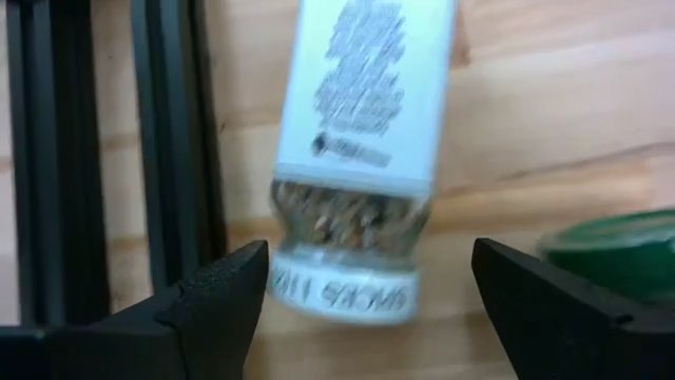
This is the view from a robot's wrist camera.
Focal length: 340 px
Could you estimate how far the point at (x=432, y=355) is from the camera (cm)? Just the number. 11.5
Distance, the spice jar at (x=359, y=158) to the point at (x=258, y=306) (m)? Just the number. 0.052
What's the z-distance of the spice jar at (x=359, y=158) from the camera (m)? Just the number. 0.079
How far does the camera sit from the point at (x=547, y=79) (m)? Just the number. 0.113
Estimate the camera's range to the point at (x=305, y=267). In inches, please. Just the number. 3.2
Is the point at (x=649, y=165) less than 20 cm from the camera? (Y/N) Y
